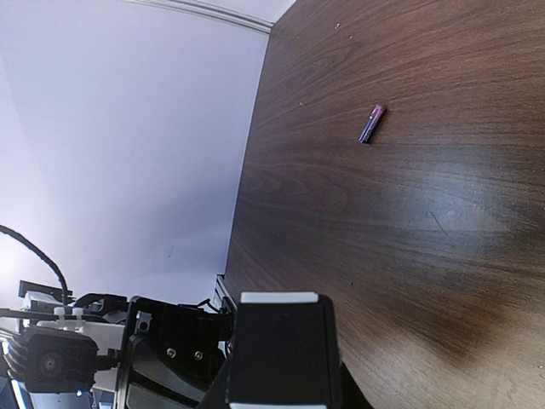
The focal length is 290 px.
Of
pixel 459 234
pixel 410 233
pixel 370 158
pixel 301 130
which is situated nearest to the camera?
pixel 459 234

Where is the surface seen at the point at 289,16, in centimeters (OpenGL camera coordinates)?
(3.1, 43.3, -57.7)

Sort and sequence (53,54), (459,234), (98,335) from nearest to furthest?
(98,335) → (459,234) → (53,54)

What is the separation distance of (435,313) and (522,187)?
10.9 cm

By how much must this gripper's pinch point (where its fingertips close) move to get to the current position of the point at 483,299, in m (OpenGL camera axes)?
(0.134, -0.009, -0.057)

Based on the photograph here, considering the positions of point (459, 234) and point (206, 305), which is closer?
point (459, 234)

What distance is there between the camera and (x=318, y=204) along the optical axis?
0.364 metres

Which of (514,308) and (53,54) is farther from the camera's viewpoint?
(53,54)

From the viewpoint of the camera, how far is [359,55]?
315 mm

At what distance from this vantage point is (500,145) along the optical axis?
15.2 cm

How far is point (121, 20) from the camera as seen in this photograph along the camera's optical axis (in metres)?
0.592

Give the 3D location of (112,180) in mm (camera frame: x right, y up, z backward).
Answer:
(-410, 57, -643)

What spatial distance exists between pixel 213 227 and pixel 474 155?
26.21 inches

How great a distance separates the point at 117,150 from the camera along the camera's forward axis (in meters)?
0.639

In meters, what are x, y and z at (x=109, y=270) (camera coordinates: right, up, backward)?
(-0.441, -0.178, -0.661)

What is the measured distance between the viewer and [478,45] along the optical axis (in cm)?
16.5

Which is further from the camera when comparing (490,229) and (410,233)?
(410,233)

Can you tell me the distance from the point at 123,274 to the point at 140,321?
60.7 centimetres

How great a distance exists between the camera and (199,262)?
0.751 meters

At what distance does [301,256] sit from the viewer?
38.1 cm

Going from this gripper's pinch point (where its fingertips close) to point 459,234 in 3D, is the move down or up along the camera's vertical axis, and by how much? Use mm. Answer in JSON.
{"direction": "up", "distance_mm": 32}

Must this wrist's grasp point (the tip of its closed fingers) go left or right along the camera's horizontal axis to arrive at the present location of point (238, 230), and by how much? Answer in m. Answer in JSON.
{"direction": "left", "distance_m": 0.088}

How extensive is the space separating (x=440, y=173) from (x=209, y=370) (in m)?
0.222

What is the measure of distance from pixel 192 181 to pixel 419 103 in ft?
1.976

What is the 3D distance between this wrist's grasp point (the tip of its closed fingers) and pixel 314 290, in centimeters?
25.5

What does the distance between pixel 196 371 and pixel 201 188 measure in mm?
601

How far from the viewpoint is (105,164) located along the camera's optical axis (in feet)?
2.070
